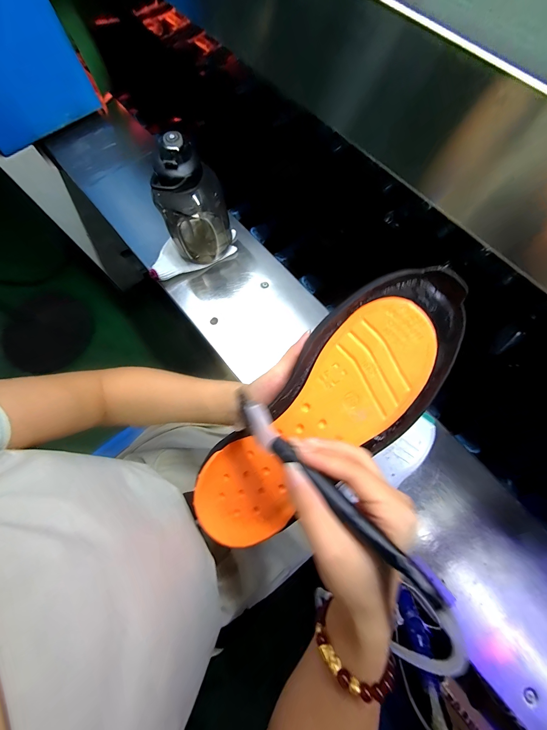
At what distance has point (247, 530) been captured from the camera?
280 mm

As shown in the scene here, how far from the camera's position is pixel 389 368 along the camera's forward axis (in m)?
0.250

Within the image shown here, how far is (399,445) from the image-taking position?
18.78 inches

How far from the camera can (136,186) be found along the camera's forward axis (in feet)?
2.304

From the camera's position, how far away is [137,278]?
1199 millimetres

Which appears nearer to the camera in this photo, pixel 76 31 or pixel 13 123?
pixel 76 31

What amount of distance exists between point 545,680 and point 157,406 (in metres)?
0.662

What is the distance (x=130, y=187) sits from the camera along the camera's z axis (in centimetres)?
70.0

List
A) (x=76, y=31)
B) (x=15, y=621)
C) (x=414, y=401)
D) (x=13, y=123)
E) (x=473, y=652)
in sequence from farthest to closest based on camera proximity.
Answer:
(x=13, y=123)
(x=76, y=31)
(x=473, y=652)
(x=414, y=401)
(x=15, y=621)

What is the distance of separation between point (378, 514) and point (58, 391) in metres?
0.296

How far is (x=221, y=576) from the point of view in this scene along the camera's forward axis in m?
0.327

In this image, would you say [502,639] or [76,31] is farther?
[76,31]

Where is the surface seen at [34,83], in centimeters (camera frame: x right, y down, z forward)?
(-88.4, -104.1, 102.0)

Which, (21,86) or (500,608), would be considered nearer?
(500,608)

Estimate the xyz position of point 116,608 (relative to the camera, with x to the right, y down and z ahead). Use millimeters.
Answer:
(-90, 138, 157)

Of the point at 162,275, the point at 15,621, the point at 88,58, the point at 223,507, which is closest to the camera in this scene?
the point at 15,621

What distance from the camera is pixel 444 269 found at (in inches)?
8.19

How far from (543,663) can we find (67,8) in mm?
1491

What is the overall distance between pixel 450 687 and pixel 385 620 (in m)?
0.573

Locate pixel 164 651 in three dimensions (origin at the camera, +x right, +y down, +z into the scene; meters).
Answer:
(-0.069, 0.181, 0.175)

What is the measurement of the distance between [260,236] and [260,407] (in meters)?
0.603

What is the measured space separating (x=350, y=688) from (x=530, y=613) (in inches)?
17.55

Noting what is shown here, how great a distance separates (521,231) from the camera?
54.4cm
